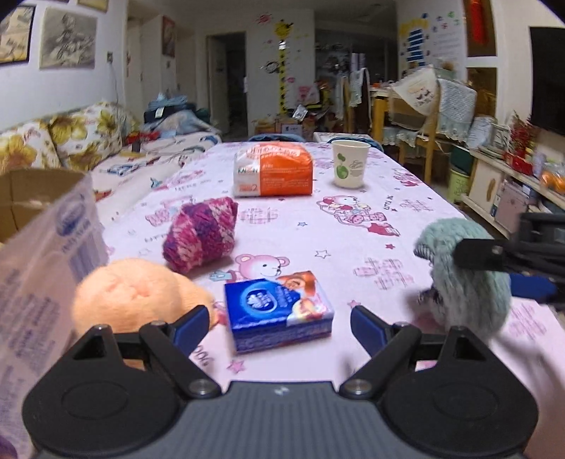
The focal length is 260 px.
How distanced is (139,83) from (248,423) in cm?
291.8

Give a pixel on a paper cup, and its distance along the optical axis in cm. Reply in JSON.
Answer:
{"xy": [349, 162], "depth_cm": 38.3}

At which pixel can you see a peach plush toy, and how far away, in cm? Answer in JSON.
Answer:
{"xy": [138, 293], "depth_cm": 12.2}

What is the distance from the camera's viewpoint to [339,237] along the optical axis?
274 millimetres

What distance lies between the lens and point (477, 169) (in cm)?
112.2

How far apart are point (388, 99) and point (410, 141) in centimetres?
32.6

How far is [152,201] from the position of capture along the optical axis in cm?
37.7

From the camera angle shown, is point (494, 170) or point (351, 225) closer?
point (351, 225)

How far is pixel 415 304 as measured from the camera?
0.603 ft

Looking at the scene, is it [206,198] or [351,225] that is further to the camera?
[206,198]

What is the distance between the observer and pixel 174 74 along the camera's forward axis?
2.371 meters

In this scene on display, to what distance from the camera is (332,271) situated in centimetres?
22.4

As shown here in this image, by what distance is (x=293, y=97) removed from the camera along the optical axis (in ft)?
10.651

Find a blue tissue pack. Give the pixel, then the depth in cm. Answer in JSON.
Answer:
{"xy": [278, 311], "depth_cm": 15.2}

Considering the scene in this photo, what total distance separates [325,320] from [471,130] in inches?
72.31

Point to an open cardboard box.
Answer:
[31, 197]

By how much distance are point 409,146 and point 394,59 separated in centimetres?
303.2

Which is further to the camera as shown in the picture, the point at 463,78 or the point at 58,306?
the point at 463,78

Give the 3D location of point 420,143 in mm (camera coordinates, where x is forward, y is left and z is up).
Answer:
(1482, -928, 696)

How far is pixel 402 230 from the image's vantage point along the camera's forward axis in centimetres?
29.0

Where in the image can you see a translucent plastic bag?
[46, 268]

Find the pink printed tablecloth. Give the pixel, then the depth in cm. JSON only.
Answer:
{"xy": [353, 230], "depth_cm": 28.9}

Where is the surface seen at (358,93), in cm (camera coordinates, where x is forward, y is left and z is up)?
(162.4, -56.7, 111.9)
